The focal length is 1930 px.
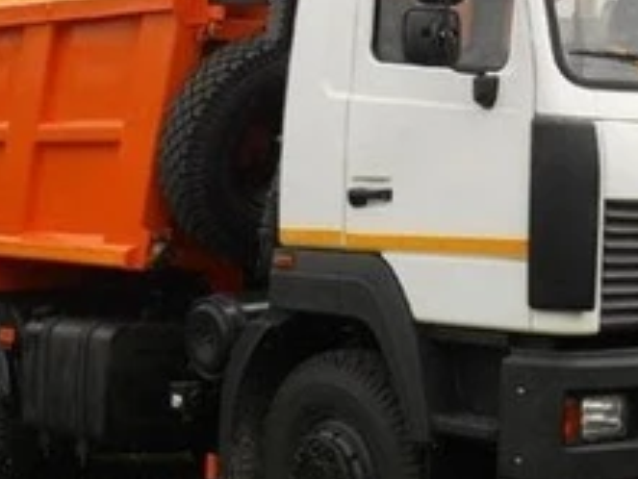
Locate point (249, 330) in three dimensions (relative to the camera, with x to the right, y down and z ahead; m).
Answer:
(-0.29, 0.37, 8.02)

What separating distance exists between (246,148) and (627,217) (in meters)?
2.21

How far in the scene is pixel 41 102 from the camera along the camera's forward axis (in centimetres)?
921

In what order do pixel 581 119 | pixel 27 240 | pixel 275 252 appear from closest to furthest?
pixel 581 119, pixel 275 252, pixel 27 240

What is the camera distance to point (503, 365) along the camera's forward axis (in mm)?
6655

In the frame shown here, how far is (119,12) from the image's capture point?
8.75 metres

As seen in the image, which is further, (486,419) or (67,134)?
(67,134)

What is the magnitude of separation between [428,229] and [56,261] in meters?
2.73

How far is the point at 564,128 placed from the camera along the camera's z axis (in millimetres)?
6470

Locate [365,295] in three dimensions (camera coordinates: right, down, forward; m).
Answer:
(0.17, 0.21, 7.23)

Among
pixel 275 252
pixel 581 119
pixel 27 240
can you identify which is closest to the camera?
pixel 581 119

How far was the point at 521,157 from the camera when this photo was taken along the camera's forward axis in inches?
260

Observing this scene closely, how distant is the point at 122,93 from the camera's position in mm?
8673

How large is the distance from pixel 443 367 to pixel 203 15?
216 cm

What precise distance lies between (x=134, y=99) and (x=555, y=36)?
2.55 meters

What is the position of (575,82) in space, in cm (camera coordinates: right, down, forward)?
(88, -54, 659)

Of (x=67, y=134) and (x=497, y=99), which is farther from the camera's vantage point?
(x=67, y=134)

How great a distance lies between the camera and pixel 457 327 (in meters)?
6.93

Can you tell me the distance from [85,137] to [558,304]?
3126mm

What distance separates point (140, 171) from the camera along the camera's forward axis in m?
8.48

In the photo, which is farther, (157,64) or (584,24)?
(157,64)

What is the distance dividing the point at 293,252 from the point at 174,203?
2.87ft

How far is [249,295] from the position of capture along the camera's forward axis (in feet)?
27.7
